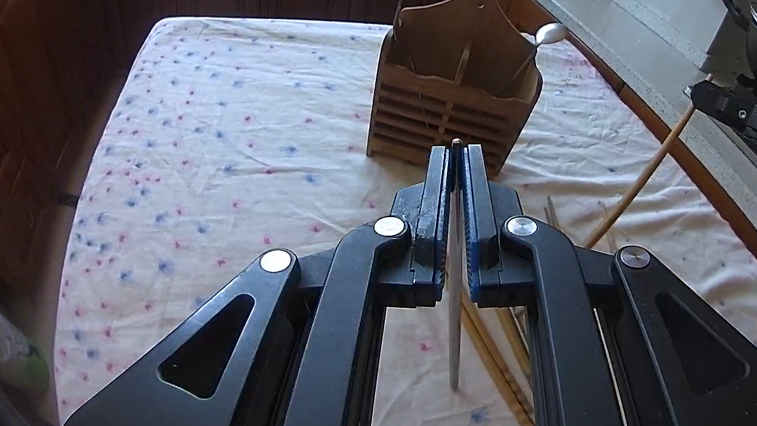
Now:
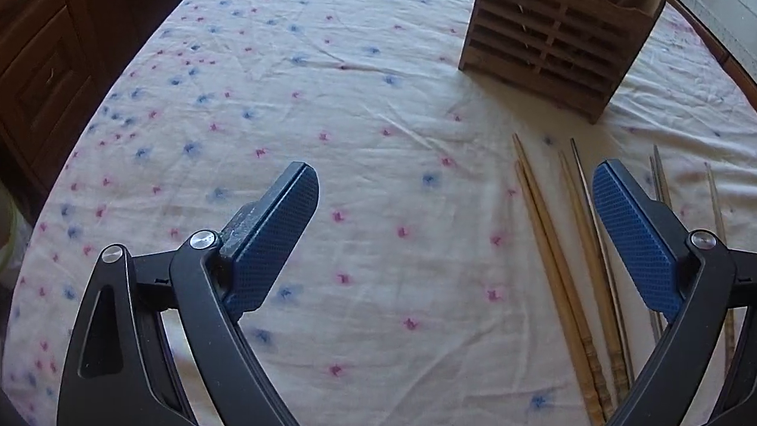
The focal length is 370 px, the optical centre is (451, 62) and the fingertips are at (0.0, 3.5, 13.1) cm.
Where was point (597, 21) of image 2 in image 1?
[480, 112]
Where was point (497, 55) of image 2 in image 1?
[398, 143]
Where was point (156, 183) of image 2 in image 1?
[146, 301]
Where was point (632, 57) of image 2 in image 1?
[516, 134]
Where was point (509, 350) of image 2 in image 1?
[445, 384]
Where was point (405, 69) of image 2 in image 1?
[320, 165]
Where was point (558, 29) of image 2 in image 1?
[447, 121]
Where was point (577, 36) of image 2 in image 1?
[464, 125]
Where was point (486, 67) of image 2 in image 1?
[390, 153]
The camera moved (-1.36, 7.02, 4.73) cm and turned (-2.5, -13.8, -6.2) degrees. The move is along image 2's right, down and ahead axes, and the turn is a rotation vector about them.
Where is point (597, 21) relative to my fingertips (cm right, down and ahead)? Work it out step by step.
Match in image 1: (480, 112)
Lens distortion: small
With the camera's turn undone = (480, 112) rotated by (2.5, 13.8, 6.2) degrees = (568, 106)
Shift in y = 106 - 21 = 85 px
Pixels from centre = 106 - 62 = 44 px
Depth = (focal length × move down - pixels from centre × move ahead) / shift = (370 × 7.02 - 44 × 4.73) / 85 = (2597.4 - 208.12) / 85 = 2389.28 / 85 = 28.1 cm
Right of the camera ≈ 11.8 cm
Down from the camera ≈ -3.3 cm
From the fingertips = (right, down, depth) - fingertips = (11.8, -3.3, 28.1) - (0.0, 3.5, 13.1) = (11.8, -6.8, 15.0) cm
Between the fingers? no
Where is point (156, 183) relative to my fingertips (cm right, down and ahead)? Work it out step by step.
Match in image 1: (146, 301)
Lens distortion: too large to triangulate
Estimated depth ≈ 16.9 cm
Right of the camera ≈ -18.8 cm
Down from the camera ≈ 7.7 cm
From the fingertips = (right, down, depth) - fingertips = (-18.8, 7.7, 16.9) - (0.0, 3.5, 13.1) = (-18.8, 4.2, 3.8) cm
Between the fingers? no
